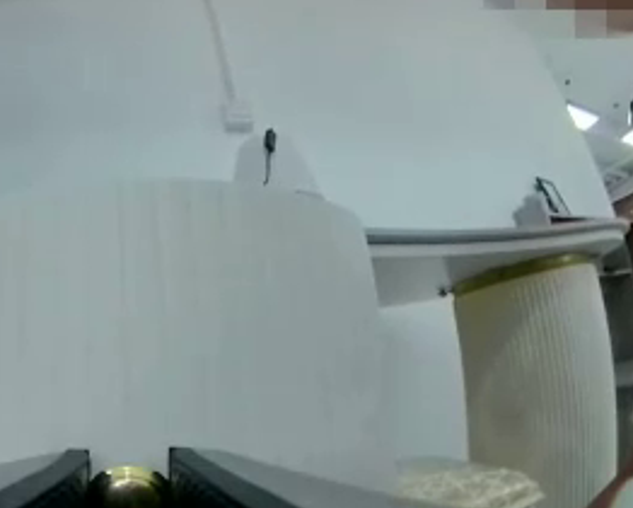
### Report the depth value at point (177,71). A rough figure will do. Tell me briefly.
Seen from the camera, point (177,71) lies at a depth of 108 cm.

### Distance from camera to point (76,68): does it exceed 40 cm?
yep

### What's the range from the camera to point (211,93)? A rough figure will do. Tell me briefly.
The z-distance from the camera to point (211,93) is 109 cm.

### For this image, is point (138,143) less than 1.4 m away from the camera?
yep

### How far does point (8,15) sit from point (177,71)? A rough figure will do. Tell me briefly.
The real-world distance between point (177,71) and point (8,15) is approximately 75 cm.

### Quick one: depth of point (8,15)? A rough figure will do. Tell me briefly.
Point (8,15) lies at roughly 91 cm from the camera.

